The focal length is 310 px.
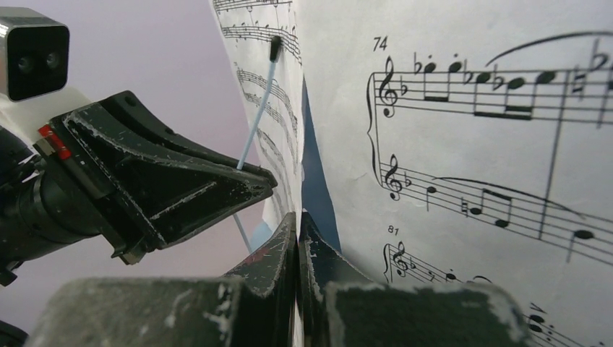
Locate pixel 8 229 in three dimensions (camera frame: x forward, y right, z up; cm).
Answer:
(21.5, -20.8, -3.8)

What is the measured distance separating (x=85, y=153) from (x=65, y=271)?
0.656 m

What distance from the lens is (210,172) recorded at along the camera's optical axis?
19.8cm

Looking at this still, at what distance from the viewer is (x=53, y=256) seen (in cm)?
63.9

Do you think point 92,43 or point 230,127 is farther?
point 230,127

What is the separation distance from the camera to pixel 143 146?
0.192m

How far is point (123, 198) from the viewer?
191mm

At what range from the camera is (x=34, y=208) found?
20.6cm

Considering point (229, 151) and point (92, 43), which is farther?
point (229, 151)

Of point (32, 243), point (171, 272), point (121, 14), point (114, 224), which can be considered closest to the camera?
point (114, 224)

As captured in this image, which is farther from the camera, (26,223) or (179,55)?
(179,55)

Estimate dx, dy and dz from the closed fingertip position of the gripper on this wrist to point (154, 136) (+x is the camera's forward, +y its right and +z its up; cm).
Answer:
(5.8, -9.7, 4.6)

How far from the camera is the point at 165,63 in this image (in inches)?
22.78

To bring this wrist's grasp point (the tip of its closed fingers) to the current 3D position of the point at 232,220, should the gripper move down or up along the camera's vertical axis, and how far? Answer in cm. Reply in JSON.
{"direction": "down", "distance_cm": 8.8}

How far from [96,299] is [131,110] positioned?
20.8 cm

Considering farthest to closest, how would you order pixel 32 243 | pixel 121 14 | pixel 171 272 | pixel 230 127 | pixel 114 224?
pixel 171 272 > pixel 230 127 > pixel 121 14 > pixel 32 243 > pixel 114 224

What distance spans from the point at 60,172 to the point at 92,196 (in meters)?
0.021

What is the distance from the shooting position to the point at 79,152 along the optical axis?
17.8cm

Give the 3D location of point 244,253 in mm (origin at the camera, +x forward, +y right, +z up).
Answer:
(816, -162, -203)

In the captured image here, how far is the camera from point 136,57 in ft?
1.830

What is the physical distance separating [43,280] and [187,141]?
683mm

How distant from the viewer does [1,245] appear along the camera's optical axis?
0.222 m

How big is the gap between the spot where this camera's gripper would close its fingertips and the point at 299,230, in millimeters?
30

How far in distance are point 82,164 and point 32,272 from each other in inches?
26.13

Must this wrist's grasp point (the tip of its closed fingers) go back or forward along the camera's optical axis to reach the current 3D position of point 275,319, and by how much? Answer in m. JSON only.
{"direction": "back", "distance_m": 0.101}

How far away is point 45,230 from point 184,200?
0.101 meters

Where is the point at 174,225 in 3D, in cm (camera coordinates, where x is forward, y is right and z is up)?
(20.9, -8.9, -3.3)
